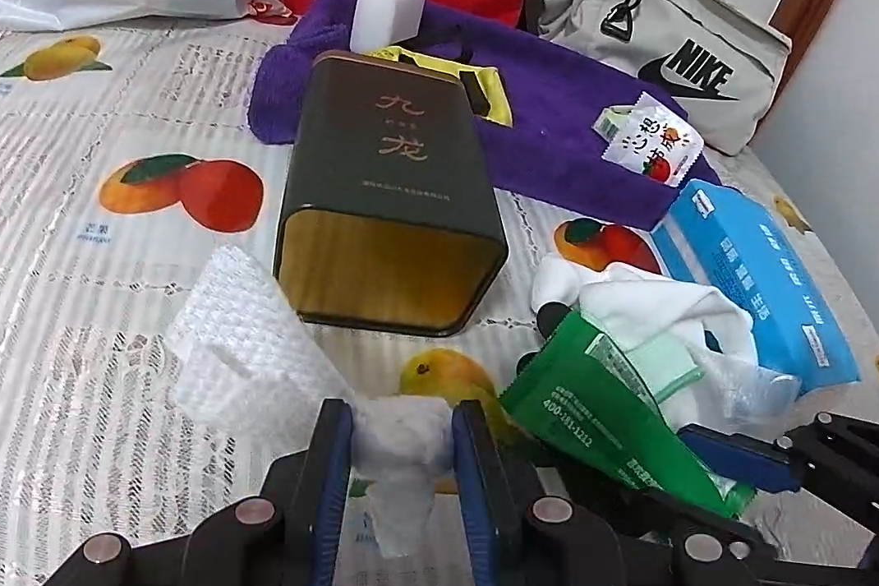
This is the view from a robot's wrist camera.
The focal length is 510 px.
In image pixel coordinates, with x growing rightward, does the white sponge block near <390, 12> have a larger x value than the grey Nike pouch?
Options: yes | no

no

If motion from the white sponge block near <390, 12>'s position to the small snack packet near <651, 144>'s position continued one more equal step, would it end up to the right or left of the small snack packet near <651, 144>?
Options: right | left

right

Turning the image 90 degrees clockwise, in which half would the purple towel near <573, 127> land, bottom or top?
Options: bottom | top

bottom

